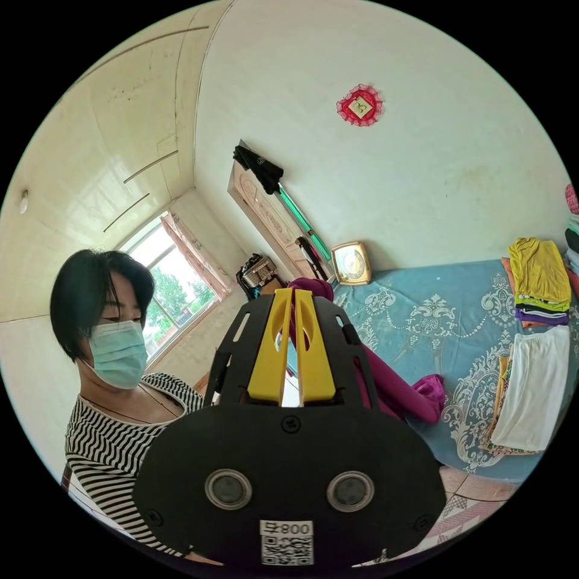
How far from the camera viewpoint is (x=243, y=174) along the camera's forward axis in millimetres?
1742

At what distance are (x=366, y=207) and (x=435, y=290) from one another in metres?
0.752

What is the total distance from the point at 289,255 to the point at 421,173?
2.184 m

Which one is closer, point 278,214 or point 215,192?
point 278,214

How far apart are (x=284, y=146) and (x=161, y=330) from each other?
422.0 centimetres

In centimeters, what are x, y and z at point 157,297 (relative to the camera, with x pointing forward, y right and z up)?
(316.5, -311.3, -5.9)

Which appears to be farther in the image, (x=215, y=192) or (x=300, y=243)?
(x=215, y=192)

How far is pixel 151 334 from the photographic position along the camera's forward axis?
3.095m

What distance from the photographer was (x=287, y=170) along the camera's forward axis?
132.7 cm

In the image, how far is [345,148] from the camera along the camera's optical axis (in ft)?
2.766

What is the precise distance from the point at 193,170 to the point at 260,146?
238.6 cm

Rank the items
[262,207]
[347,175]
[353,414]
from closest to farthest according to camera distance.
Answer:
[353,414] < [347,175] < [262,207]

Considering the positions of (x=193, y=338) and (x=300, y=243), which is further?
(x=193, y=338)

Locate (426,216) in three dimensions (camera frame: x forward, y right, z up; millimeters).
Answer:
(786, 845, 493)

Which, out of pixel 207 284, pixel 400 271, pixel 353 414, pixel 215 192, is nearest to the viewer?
pixel 353 414

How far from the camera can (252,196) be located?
2.061m

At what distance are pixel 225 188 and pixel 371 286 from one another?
8.670ft

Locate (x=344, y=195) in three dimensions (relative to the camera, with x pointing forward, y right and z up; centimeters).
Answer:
(114.9, 40.7, 77.4)

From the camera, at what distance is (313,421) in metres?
0.045

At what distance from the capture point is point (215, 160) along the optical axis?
75.01 inches

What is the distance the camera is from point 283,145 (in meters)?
1.116

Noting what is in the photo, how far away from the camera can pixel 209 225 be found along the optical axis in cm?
336.5

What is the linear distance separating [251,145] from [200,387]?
4660mm
